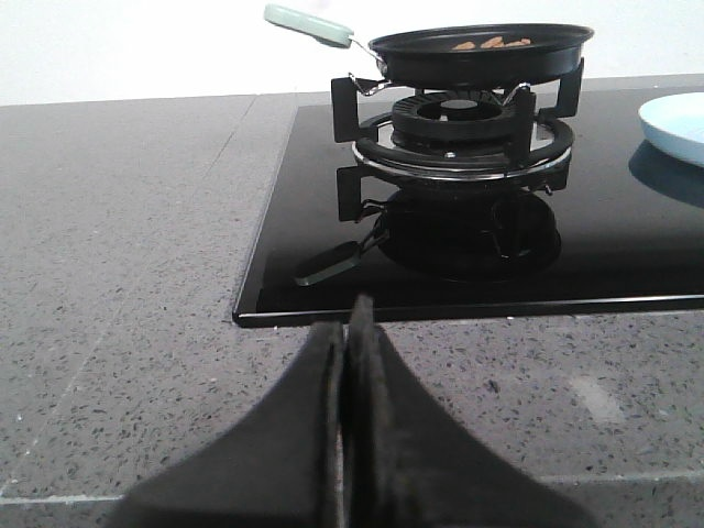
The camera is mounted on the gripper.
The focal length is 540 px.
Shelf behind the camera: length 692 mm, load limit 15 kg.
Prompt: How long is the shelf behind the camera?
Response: 692 mm

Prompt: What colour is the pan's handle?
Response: Pale green

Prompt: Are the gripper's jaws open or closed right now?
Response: Closed

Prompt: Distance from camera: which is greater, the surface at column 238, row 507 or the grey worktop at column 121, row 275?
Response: grey worktop at column 121, row 275

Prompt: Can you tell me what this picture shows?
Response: A pan holding some brown pieces sits on a gas burner set in a black hob, with a pale dish to the right and a speckled grey surface around it, seen from just behind a dark gripper.

